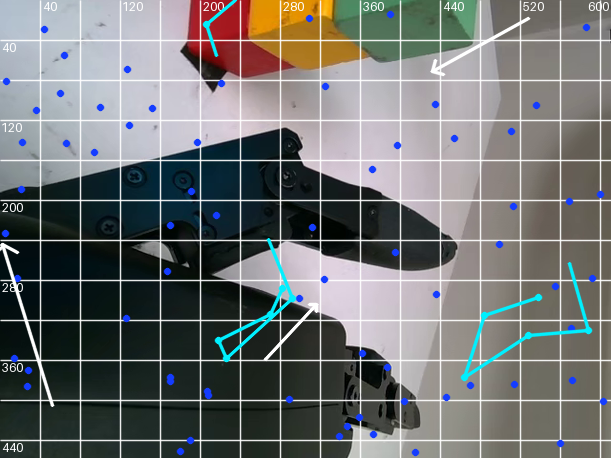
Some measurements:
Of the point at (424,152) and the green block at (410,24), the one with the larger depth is the point at (424,152).
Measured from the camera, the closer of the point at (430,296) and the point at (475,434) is the point at (430,296).
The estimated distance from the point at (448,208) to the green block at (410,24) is 550 millimeters.
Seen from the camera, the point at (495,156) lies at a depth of 1109 millimeters.
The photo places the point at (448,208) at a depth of 668 millimeters.
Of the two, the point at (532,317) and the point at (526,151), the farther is the point at (526,151).
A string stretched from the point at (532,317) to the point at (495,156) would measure 482 millimeters.
